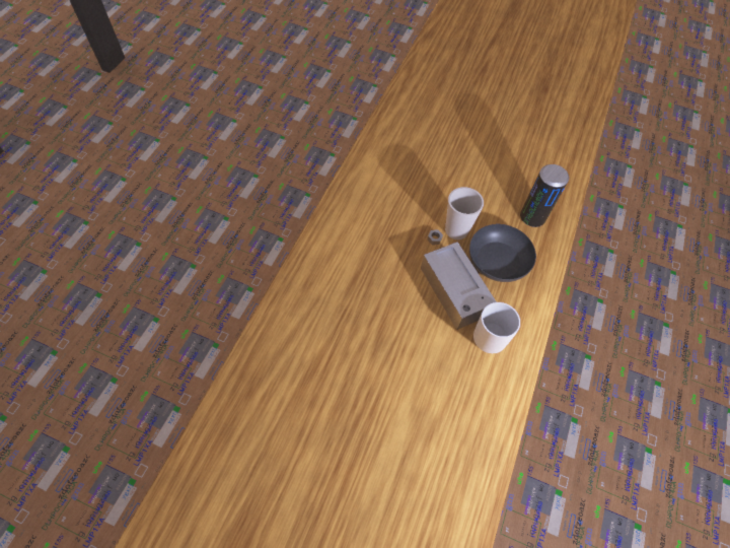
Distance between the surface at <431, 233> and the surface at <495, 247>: 12.7 cm
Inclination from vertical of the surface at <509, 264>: 90°
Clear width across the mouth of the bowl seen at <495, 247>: 12.2 cm
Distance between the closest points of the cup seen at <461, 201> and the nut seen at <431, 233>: 1.4 cm
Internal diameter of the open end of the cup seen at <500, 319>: 6.0 cm
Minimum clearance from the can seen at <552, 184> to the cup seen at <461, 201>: 10.3 cm
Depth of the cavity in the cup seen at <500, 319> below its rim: 7.1 cm
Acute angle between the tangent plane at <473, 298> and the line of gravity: 90°
